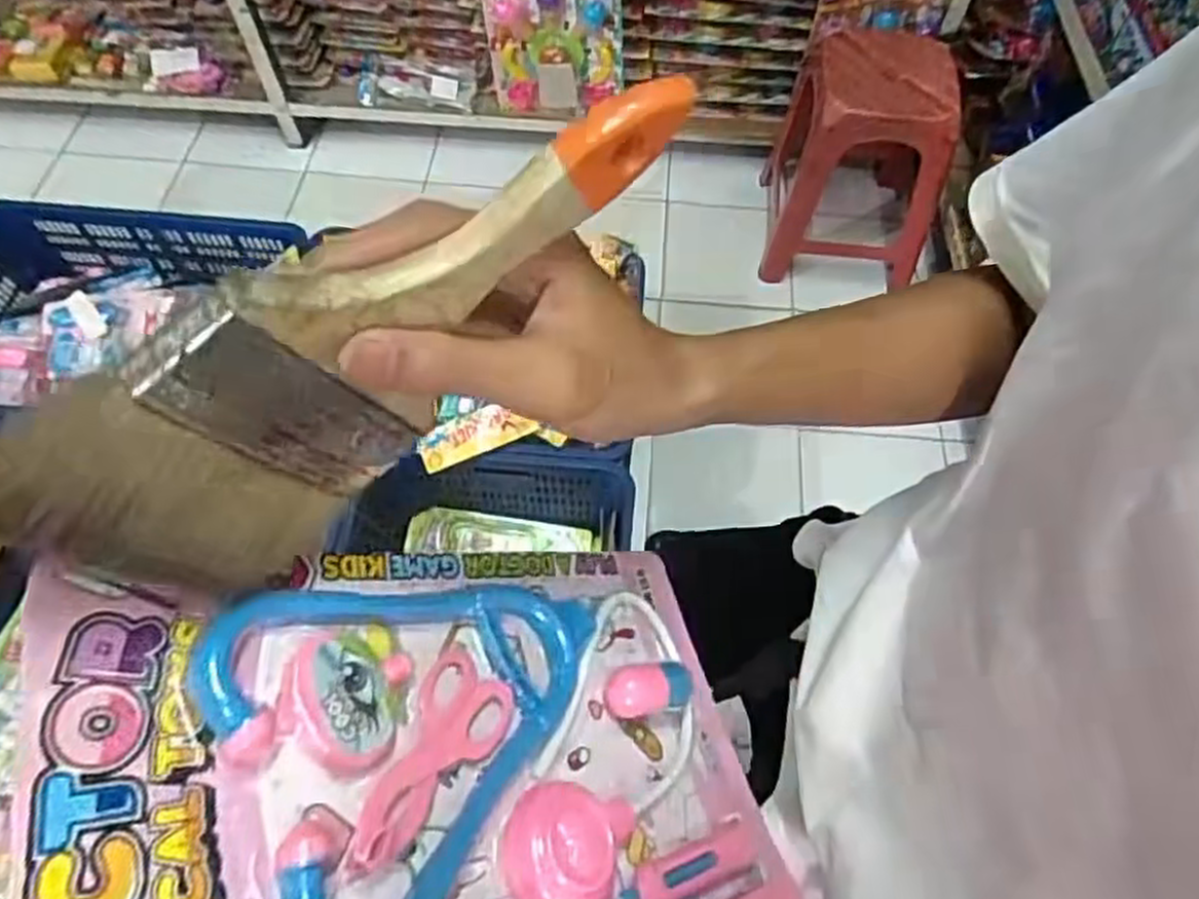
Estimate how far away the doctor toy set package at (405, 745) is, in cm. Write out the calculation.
Opposite edges: (16, 736), (730, 736)
Real span ~ 25.2 cm
Apparent span = 730 - 16 = 714 px
Focal length ~ 800 px
Depth = focal length * real span / apparent span = 800 * 25.2 / 714 = 28.2 cm
